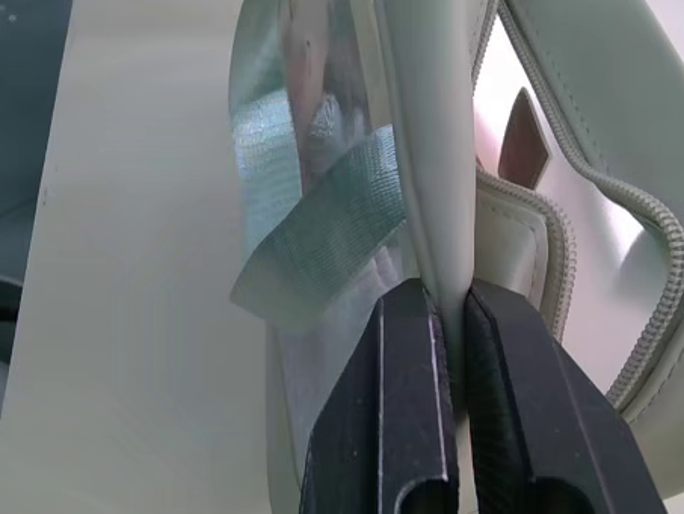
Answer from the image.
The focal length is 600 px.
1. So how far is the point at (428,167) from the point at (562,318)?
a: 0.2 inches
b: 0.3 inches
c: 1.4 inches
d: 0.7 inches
c
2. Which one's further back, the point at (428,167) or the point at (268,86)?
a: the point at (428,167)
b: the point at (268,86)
b
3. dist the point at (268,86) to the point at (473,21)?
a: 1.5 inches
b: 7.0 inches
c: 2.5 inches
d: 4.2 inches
d
